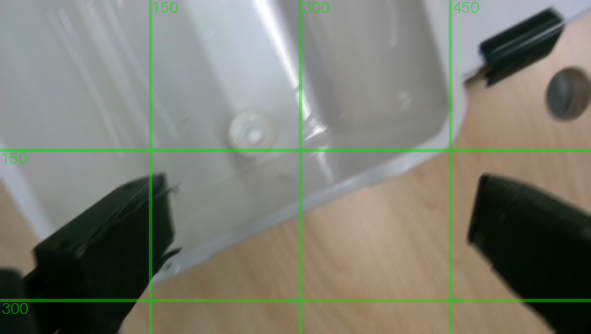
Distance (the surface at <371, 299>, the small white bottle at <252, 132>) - 186 mm
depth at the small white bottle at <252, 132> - 242 mm
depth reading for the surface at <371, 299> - 278 mm
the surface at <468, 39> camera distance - 238 mm
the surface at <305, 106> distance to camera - 248 mm
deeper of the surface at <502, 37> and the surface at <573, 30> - the surface at <573, 30>
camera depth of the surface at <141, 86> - 229 mm
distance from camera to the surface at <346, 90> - 242 mm
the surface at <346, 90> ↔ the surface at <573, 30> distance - 223 mm
